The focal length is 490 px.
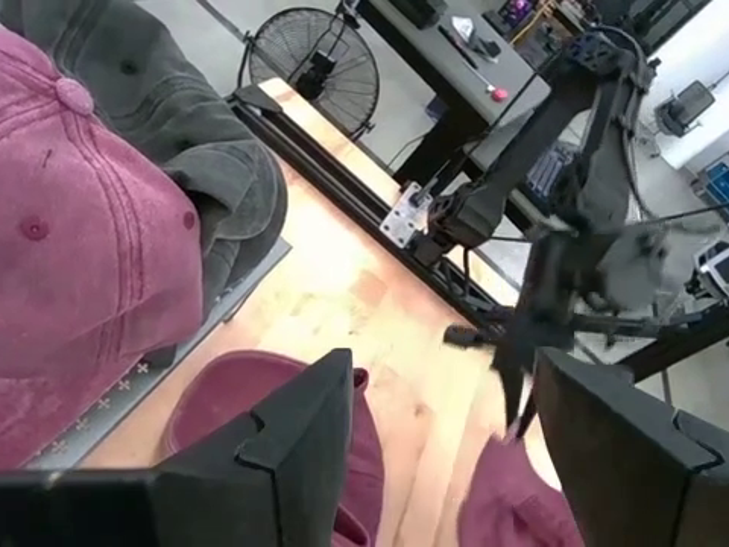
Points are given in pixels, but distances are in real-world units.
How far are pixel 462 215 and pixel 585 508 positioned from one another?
25.22 inches

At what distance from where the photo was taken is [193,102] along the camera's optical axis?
31.2 cm

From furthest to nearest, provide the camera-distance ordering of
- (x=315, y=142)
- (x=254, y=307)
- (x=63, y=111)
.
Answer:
(x=315, y=142)
(x=254, y=307)
(x=63, y=111)

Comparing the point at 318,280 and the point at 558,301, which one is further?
the point at 318,280

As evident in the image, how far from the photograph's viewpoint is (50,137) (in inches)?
8.55

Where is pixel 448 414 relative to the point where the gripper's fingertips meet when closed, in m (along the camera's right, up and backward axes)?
(0.096, -0.168, -0.544)

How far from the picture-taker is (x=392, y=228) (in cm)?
79.4

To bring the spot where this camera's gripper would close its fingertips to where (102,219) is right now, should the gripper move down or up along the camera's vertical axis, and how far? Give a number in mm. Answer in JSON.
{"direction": "up", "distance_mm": 43}

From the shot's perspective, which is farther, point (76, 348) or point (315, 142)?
point (315, 142)

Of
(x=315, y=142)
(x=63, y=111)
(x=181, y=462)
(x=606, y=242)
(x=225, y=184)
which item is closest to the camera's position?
(x=181, y=462)

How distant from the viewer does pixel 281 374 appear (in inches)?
19.67

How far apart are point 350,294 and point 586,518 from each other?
601 millimetres

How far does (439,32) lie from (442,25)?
0.148 feet

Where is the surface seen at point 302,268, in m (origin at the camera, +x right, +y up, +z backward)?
(-0.080, 0.007, -0.655)

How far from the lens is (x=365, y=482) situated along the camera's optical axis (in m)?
0.493

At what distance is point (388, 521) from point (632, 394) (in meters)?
0.493

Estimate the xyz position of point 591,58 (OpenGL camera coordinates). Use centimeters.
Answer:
(27.7, 26.2, -58.3)

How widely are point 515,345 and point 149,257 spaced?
1.126 feet

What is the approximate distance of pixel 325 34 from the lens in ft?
6.359

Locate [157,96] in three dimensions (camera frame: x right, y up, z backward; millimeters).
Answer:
(-127, 109, -310)

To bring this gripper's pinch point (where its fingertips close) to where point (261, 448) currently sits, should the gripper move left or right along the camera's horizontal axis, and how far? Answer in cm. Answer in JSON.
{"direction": "left", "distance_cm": 3.0}

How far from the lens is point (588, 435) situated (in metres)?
0.080

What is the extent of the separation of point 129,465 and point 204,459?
0.412 metres

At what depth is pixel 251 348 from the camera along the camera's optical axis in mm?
541

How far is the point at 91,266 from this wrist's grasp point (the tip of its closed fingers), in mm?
177

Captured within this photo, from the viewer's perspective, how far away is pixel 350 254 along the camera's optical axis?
28.63 inches

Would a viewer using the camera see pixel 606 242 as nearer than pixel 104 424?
No
